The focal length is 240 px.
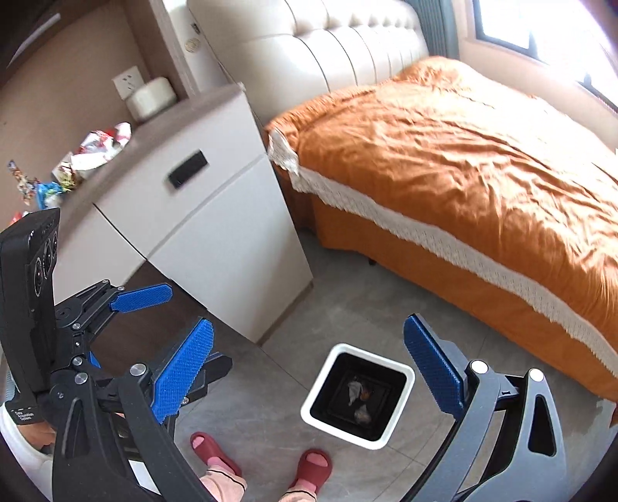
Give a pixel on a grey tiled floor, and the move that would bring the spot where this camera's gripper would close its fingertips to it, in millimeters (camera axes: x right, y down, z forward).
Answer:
(347, 309), offset (150, 177, 752)

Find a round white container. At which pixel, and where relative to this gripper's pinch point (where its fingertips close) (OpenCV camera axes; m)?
(150,99), offset (-0.386, -0.414, 0.260)

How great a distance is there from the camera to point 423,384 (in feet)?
2.133

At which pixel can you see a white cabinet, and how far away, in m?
(216,247), 0.489 m

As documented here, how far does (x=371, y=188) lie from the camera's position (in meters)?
0.562

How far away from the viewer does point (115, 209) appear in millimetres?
281

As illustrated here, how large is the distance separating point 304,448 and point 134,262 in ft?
2.467

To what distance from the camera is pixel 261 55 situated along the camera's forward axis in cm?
52.0

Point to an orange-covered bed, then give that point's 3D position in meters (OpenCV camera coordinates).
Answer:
(463, 155), at (0.427, -0.271, 0.508)

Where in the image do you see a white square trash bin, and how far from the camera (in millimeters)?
[401, 377], 475 millimeters

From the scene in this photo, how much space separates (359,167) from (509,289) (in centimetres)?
49.9

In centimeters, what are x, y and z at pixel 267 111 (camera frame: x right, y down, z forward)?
(-13.2, -45.6, 65.6)

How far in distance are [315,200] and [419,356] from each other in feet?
2.365

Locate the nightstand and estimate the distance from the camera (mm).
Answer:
(216, 216), 454 mm

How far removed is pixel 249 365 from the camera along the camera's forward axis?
2.686 feet

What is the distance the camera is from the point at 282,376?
77.4cm

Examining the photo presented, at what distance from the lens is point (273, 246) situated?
64.0 cm

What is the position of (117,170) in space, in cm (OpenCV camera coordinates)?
(-27.8, -12.0, 24.5)

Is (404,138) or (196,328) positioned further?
(404,138)

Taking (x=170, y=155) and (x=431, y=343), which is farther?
(x=170, y=155)

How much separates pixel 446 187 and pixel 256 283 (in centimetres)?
55.0

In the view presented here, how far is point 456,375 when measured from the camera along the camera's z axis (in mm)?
63

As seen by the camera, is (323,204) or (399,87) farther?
(399,87)
